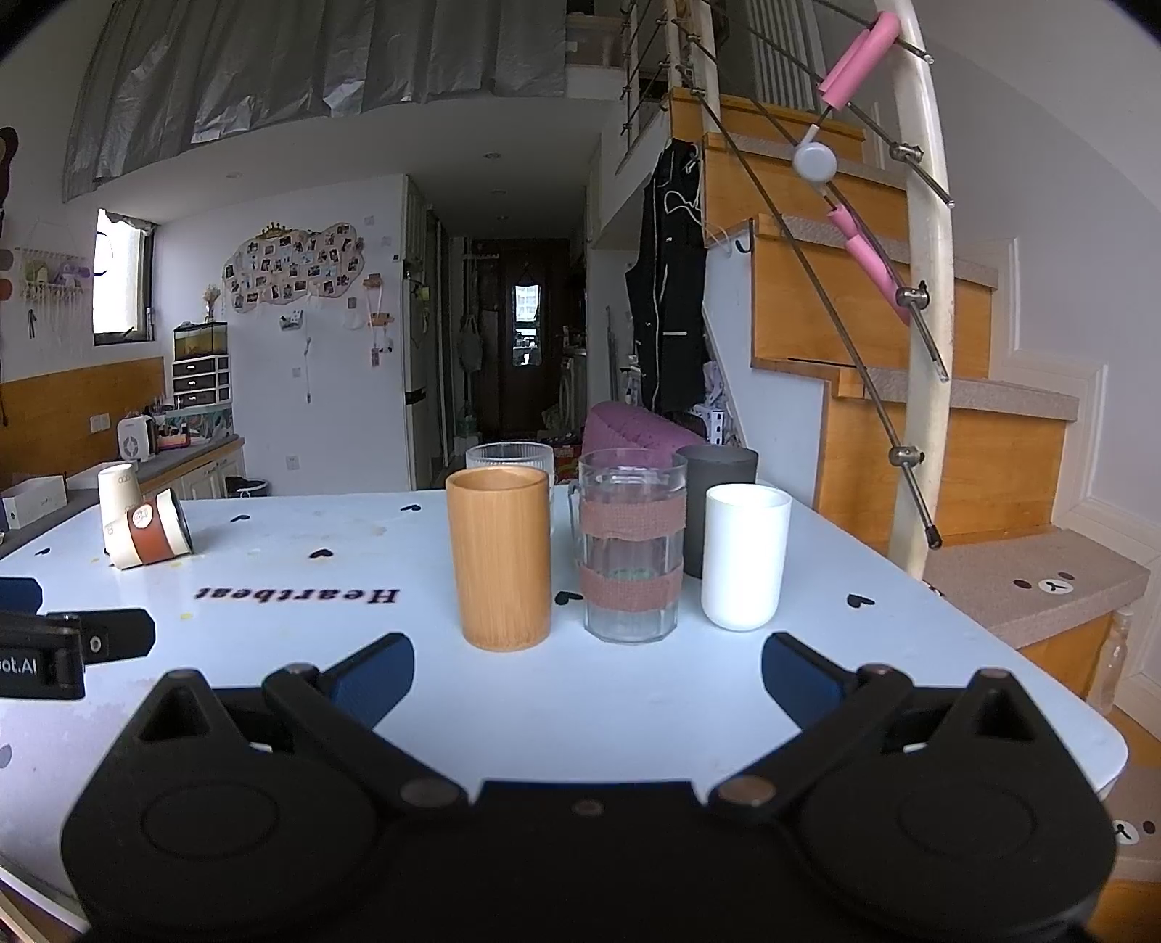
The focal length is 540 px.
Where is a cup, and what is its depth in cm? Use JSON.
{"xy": [498, 505], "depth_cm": 33.9}
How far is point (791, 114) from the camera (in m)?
1.09
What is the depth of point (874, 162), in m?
1.12
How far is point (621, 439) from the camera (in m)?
1.24
